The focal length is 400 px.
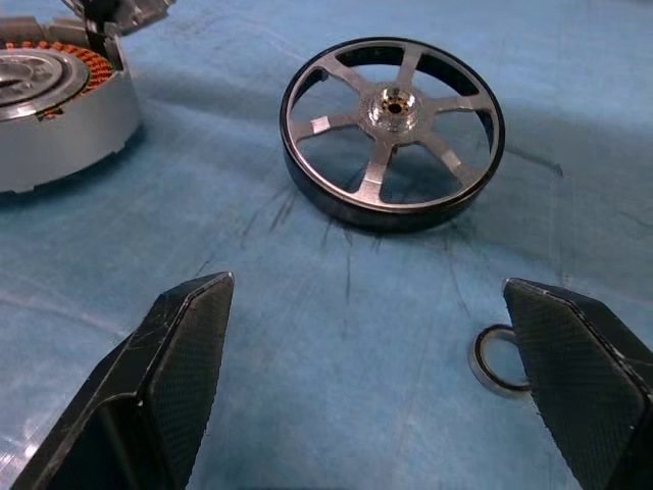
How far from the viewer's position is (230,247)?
14.2 cm

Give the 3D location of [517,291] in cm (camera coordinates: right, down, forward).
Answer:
(5.0, 1.1, 10.2)

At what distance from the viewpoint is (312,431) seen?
103 mm

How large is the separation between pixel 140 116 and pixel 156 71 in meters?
0.060

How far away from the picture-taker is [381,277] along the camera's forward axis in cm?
13.6

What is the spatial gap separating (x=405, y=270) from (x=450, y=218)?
1.11 inches

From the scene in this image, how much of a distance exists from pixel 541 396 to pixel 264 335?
7.4 cm

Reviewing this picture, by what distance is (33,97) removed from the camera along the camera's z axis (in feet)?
0.480

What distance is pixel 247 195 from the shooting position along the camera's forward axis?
0.159m

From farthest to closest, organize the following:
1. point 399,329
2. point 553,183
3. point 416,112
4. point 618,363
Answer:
point 553,183
point 416,112
point 399,329
point 618,363

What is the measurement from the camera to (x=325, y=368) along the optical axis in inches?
4.50

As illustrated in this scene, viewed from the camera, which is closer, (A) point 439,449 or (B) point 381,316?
(A) point 439,449

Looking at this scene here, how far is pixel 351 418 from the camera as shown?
10.6 centimetres

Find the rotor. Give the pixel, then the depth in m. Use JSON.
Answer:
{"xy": [393, 133], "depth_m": 0.145}

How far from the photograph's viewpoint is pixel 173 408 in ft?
0.214

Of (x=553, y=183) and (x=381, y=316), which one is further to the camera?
(x=553, y=183)

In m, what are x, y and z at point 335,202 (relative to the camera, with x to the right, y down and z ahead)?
(0.004, -0.016, 0.140)

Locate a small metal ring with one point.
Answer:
[495,359]
